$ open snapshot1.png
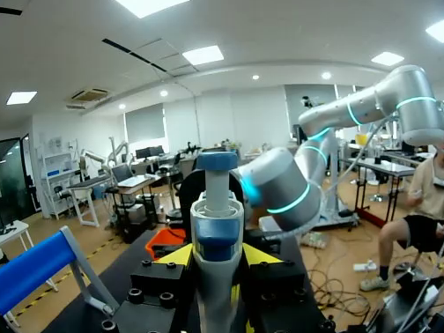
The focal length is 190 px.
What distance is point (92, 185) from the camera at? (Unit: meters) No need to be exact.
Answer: 2.6 m
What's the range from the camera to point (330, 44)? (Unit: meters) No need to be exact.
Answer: 2.3 m
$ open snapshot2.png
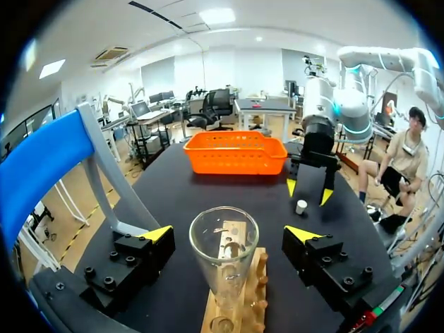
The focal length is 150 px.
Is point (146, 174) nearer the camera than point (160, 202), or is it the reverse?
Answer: Point (160, 202)
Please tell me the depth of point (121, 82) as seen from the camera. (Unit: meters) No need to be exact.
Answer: 3.9 m
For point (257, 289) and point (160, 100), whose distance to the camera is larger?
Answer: Point (160, 100)
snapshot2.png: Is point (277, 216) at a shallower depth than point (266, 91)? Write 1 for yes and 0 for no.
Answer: 1
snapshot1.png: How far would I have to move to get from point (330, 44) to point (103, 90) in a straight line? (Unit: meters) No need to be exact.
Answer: 4.5 m
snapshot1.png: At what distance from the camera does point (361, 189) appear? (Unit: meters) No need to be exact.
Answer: 2.8 m
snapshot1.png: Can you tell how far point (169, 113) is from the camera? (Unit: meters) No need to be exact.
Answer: 5.5 m
